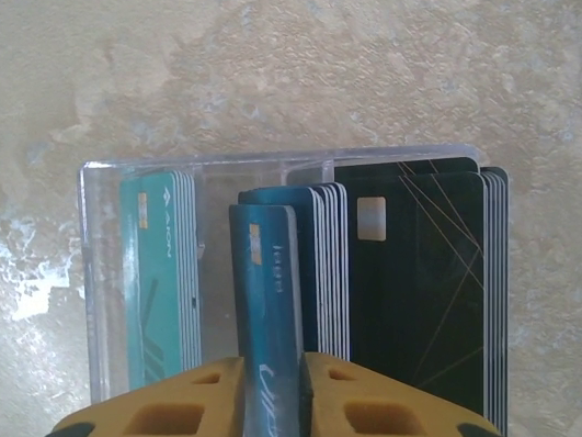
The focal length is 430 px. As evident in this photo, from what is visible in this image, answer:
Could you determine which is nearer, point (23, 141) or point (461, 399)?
point (461, 399)

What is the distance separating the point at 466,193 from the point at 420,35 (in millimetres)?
94

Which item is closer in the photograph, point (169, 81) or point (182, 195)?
point (182, 195)

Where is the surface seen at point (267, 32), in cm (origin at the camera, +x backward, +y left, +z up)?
(-15.9, 0.9, 6.9)

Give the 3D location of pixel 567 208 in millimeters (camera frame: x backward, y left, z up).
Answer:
(-170, -106, 4)

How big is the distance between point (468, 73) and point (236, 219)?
11.3 cm

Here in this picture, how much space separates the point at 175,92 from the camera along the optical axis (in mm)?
158

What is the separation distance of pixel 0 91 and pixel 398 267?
0.15 m

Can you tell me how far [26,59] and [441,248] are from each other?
15.7cm

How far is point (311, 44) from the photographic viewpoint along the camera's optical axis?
161 millimetres

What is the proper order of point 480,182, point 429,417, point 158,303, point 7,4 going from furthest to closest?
point 7,4
point 158,303
point 480,182
point 429,417

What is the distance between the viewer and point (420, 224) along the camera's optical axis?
0.333 feet

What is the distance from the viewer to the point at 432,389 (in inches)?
4.00

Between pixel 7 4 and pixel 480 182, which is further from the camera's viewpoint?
pixel 7 4

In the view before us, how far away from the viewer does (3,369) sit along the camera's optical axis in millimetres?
160

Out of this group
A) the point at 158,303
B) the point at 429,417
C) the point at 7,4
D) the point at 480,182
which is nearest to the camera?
the point at 429,417

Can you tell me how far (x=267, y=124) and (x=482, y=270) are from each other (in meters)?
0.10

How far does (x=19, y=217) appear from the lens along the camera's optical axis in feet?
0.52

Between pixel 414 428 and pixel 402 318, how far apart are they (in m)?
0.04

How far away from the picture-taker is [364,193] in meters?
0.11

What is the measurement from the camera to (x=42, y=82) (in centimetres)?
15.5

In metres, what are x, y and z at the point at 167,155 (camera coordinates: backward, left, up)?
(-0.159, 0.046, 0.024)

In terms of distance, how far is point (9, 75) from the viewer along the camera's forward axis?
0.15m
